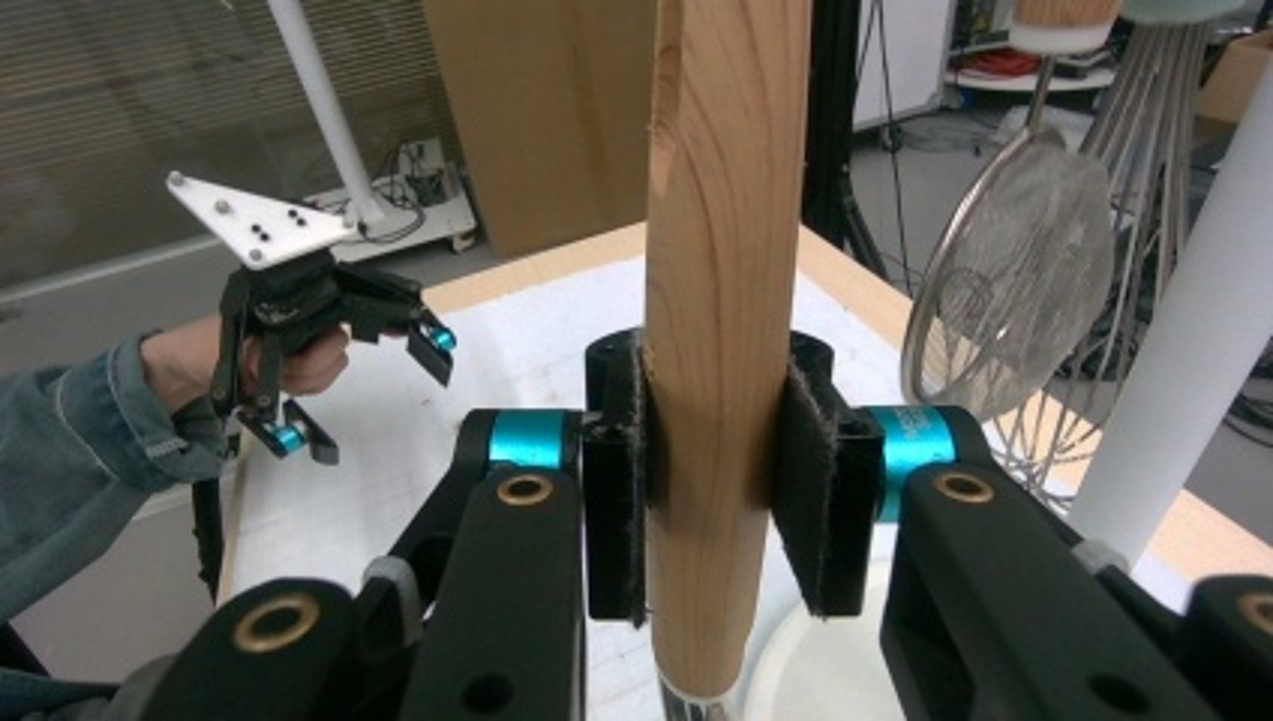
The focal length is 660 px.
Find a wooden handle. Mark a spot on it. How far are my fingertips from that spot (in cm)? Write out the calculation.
Where the fingertips would meet: pixel (689, 397), depth ≈ 11.2 cm
Wooden handle: pixel (731, 67), depth ≈ 7.3 cm
Forward = object depth − fingertip depth = 7.3 − 11.2 = -3.9 cm
Right of the fingertips ≈ 0.2 cm
Down from the fingertips ≈ -3.9 cm
Straight-line distance = √(forward² + right² + down²) = √((-3.9)² + 0.2² + (-3.9)²) = 5.5 cm
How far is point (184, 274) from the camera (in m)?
2.315
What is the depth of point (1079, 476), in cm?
40.1
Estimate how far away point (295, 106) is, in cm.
233.8
